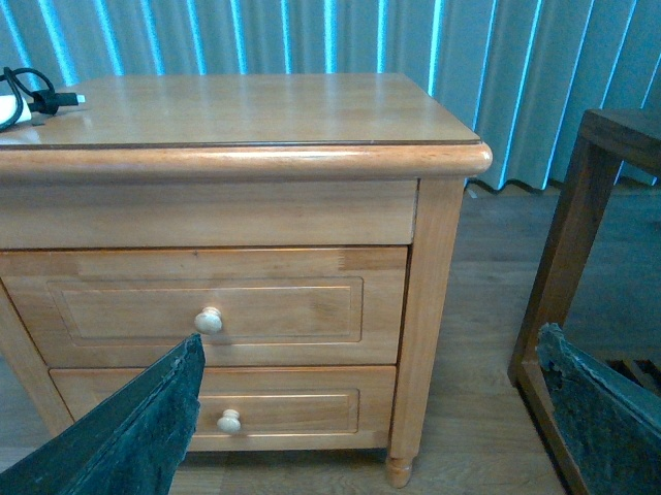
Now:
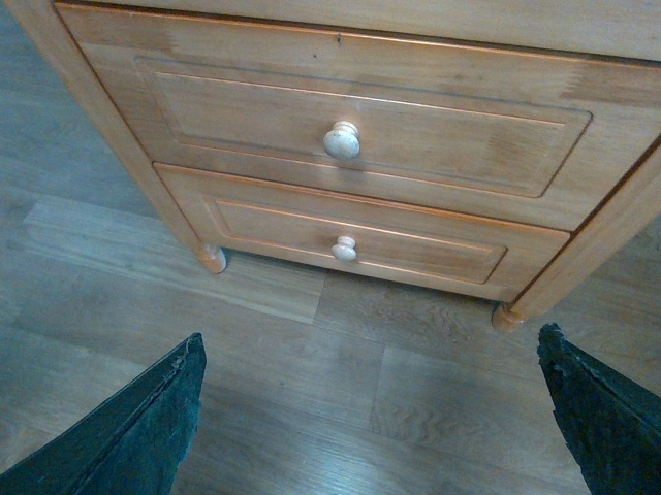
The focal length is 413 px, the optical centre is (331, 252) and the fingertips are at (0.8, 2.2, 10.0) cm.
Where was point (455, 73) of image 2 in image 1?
[273, 265]
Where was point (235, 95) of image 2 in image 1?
[126, 299]
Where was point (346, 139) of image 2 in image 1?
[210, 318]
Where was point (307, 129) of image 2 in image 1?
[182, 317]
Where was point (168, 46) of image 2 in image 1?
[76, 271]
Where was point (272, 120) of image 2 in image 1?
[155, 314]
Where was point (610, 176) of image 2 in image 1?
[394, 316]
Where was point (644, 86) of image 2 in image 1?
[379, 258]
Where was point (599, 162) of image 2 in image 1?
[382, 307]
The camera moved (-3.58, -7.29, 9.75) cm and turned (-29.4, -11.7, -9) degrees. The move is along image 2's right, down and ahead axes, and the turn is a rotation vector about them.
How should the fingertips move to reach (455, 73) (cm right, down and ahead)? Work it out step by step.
Same point in image 1: (273, 265)
Lens distortion: small
With the camera's turn undone = (273, 265) rotated by (29.4, 11.7, 9) degrees = (374, 33)
Parallax in x = 374 - 455 = -81 px
Pixels from centre = 374 - 331 = 43 px
Depth = (focal length · move right - pixels from centre · move ahead) / parallax = (413 · (-3.58) - 43 · 9.75) / (-81) = (-1478.54 - 419.25) / (-81) = -1897.79 / (-81) = 23.4 cm
Right of the camera ≈ 7.2 cm
Down from the camera ≈ -10.3 cm
Offset = (right, down, depth) - fingertips = (7.2, -10.3, 23.4) - (0.8, 2.2, 10.0) = (6.4, -12.5, 13.4) cm
Is that point where the fingertips would close? no
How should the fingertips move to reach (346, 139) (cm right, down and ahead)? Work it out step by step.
Same point in image 1: (210, 318)
Lens distortion: small
With the camera's turn undone = (210, 318) rotated by (29.4, 11.7, 9) degrees = (303, 87)
Parallax in y = 87 - 139 = -52 px
Pixels from centre = 87 - 252 = -165 px
Depth = (focal length · move down - pixels from centre · move ahead) / parallax = (413 · (-7.29) - (-165) · 9.75) / (-52) = (-3010.77 - (-1608.75)) / (-52) = -1402.02 / (-52) = 27.0 cm
Right of the camera = (x - centre x) · depth / focal length = (346 - 331) · 27.0 / 413 = 1.0 cm
Down from the camera = (y - centre y) · depth / focal length = (139 - 252) · 27.0 / 413 = -7.4 cm
Offset = (right, down, depth) - fingertips = (1.0, -7.4, 27.0) - (0.8, 2.2, 10.0) = (0.2, -9.6, 17.0) cm
Is that point where the fingertips would close? no
